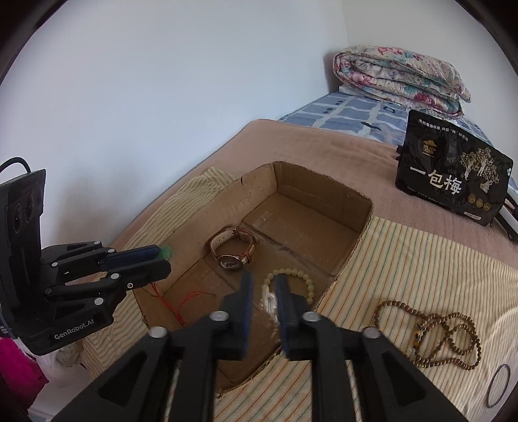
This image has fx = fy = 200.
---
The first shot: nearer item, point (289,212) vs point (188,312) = point (188,312)
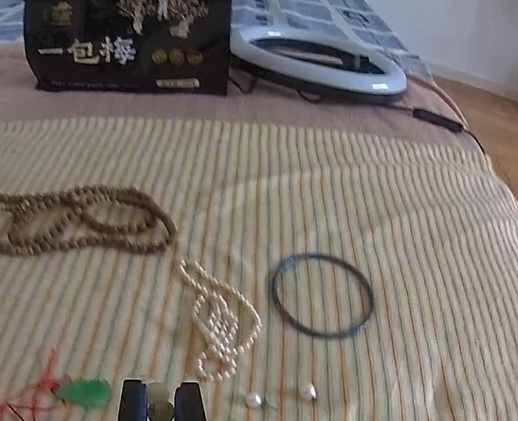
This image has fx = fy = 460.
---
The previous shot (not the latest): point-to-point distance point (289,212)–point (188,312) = 19.6 cm
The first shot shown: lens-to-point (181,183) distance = 41.3 cm
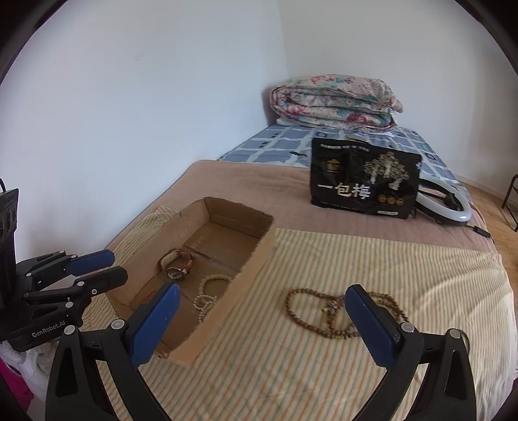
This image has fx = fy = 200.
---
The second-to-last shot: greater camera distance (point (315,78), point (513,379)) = point (315,78)
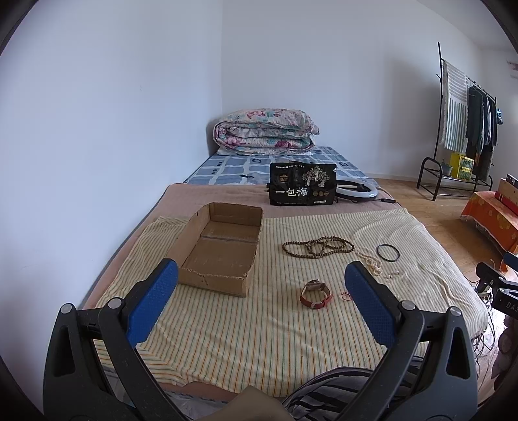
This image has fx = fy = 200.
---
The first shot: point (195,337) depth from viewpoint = 6.3 cm
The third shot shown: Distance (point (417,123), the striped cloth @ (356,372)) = 166.5 cm
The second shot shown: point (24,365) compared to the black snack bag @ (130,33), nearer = point (24,365)
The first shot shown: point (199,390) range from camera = 4.1 cm
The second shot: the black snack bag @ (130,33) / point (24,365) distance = 37.9 cm
